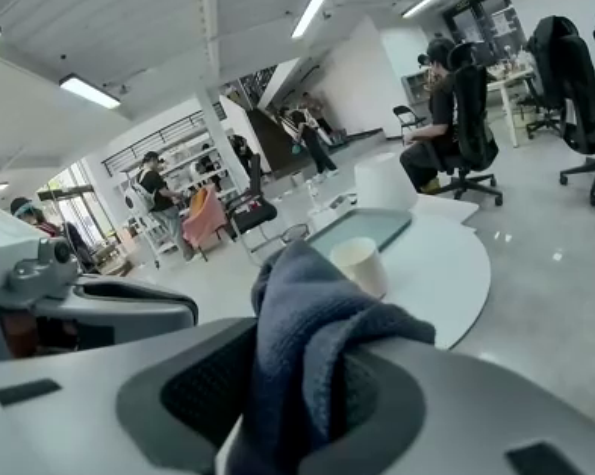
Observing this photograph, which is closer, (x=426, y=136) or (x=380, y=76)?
(x=426, y=136)

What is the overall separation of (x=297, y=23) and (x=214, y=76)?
1.846m

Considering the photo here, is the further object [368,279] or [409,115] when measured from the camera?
[409,115]

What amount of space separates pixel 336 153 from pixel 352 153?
1.218 ft

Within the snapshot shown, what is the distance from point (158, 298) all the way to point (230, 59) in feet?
14.211

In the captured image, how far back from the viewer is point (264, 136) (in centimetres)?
523.8

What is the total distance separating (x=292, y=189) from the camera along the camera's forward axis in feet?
14.212

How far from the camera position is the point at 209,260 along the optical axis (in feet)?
9.167

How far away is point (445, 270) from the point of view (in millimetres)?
373

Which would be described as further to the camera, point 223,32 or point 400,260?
point 223,32

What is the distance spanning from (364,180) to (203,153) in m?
3.694

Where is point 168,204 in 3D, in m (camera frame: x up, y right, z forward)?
(0.417, -1.769, 2.837)

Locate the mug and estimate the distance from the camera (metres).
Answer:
(356, 266), 0.367 metres

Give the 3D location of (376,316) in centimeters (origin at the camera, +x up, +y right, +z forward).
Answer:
(-2.8, 2.7, 7.8)

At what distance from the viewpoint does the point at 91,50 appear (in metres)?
1.329

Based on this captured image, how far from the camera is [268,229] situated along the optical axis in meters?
2.954

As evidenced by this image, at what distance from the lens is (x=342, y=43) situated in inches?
154.57

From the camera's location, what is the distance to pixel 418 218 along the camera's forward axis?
55.3 cm
